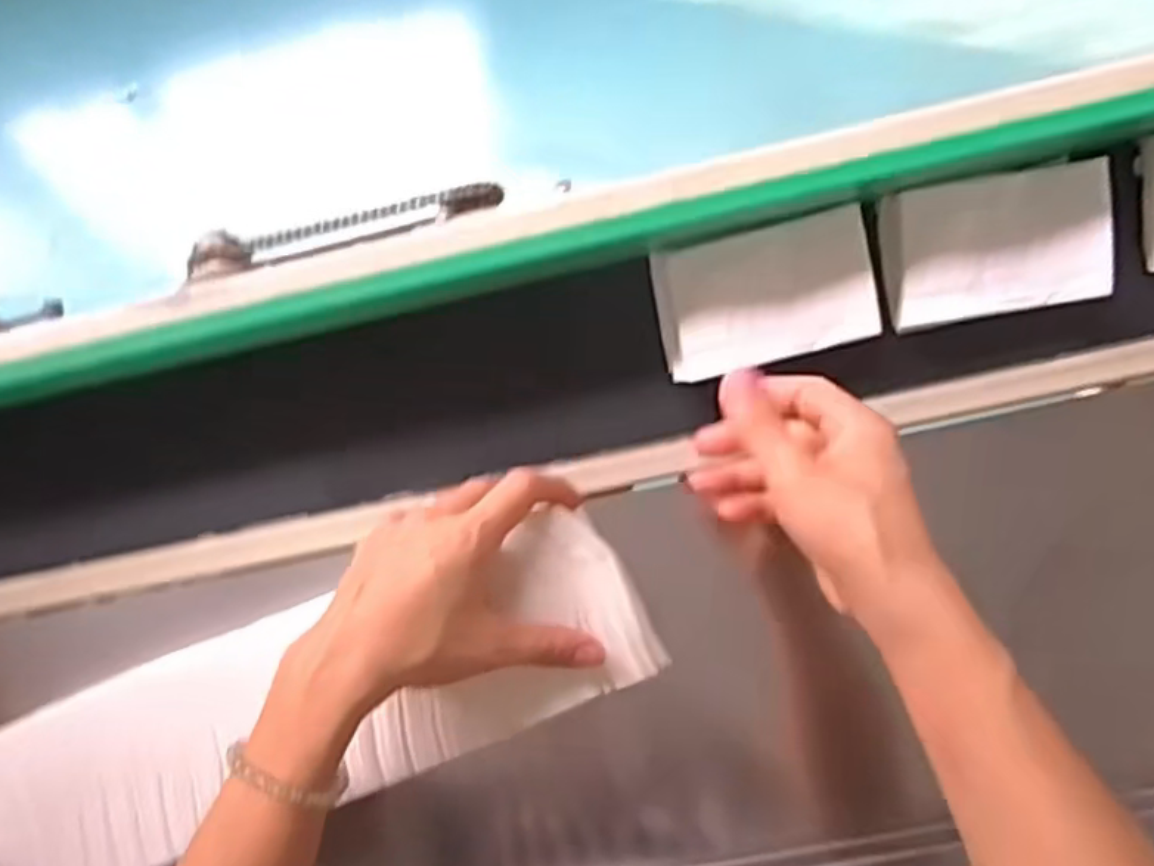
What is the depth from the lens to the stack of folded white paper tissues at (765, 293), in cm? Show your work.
Edge pixels: (659, 323), (874, 270)
True size across the view ≈ 11.8 cm
Size in pixels = √((874 - 659)² + (323 - 270)²) = 221 px
Focal length ≈ 880 px
Depth = focal length · true size / size in pixels = 880 · 11.8 / 221 = 47.0 cm
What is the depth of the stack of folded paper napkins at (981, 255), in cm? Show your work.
Edge pixels: (882, 264), (1114, 225)
True size across the view ≈ 12.3 cm
Size in pixels = √((1114 - 882)² + (264 - 225)²) = 235 px
Depth = focal length · true size / size in pixels = 880 · 12.3 / 235 = 46.1 cm
